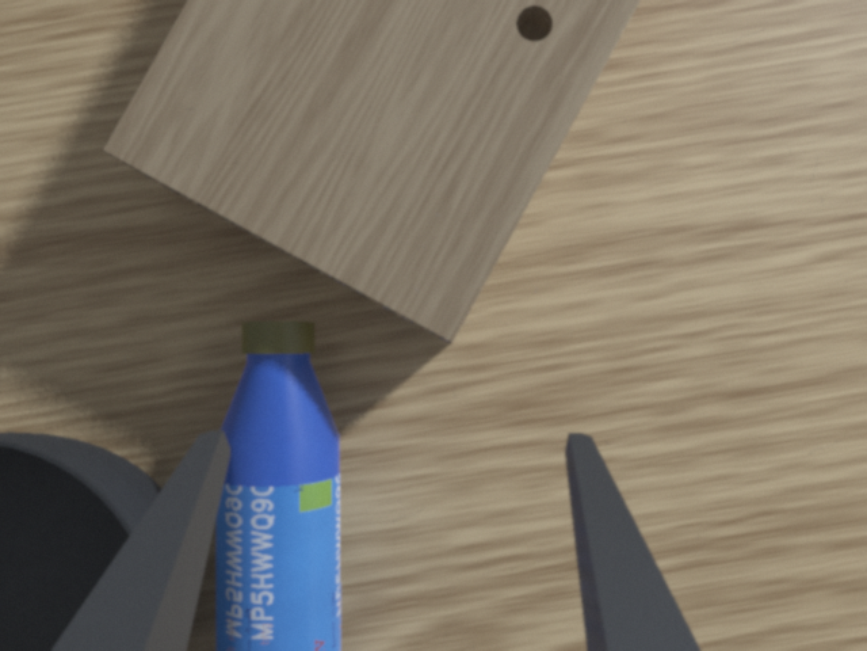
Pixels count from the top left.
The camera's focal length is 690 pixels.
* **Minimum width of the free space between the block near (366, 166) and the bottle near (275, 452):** 2.0 cm
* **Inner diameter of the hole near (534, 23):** 1.3 cm
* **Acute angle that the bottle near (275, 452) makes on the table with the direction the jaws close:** 89°
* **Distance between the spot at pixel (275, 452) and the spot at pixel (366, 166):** 11.3 cm
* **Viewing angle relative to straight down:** 2°
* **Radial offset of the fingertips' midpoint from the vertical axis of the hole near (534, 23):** 14.2 cm
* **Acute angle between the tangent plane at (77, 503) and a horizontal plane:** 0°
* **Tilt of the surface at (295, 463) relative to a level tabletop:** 28°
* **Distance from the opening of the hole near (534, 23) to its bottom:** 1.4 cm
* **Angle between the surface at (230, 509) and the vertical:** 56°
